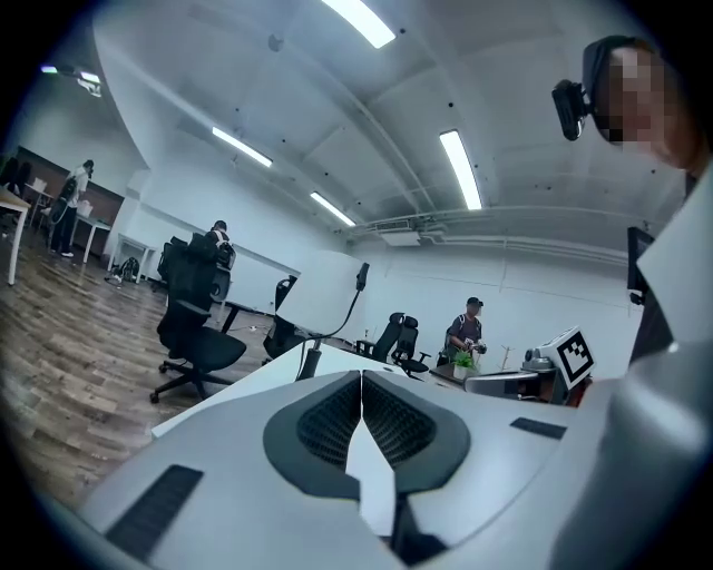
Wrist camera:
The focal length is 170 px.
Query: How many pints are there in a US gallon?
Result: There are 8 US pints in a US gallon.
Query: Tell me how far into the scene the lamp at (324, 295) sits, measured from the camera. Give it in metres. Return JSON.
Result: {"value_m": 0.33}
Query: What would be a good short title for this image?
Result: Gripper's view of a busy workspace
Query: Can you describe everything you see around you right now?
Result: I'm in a large white-walled room with a wood-look floor, black swivel chairs, desks and long ceiling lights. A few people are standing around, including one close by on the right wearing a head-mounted device. My dark gripper fingers are in the foreground, and a black-and-white square marker is visible on the right.
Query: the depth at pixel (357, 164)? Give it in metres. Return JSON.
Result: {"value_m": 2.76}
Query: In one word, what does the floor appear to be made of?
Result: Wood
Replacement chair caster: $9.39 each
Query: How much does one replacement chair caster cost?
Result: $9.39
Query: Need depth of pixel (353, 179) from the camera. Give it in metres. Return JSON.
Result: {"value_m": 3.18}
